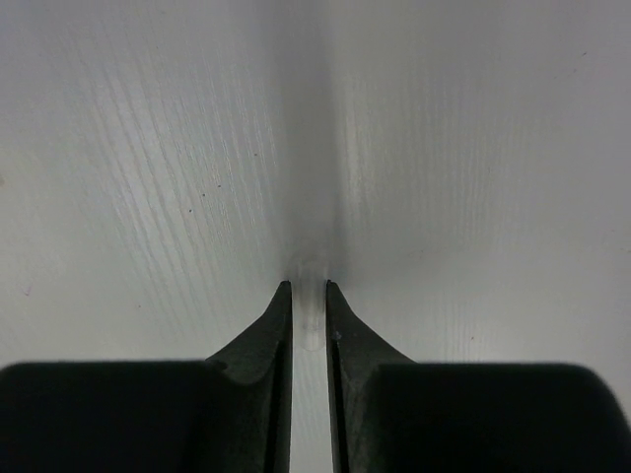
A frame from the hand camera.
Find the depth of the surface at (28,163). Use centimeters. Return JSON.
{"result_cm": 12.1}
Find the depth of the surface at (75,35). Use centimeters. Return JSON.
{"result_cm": 10.6}
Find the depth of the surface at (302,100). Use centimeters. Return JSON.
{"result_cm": 12.0}
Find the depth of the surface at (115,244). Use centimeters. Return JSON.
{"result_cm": 13.7}
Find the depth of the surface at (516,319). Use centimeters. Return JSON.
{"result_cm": 17.4}
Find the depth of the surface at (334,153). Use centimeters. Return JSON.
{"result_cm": 12.9}
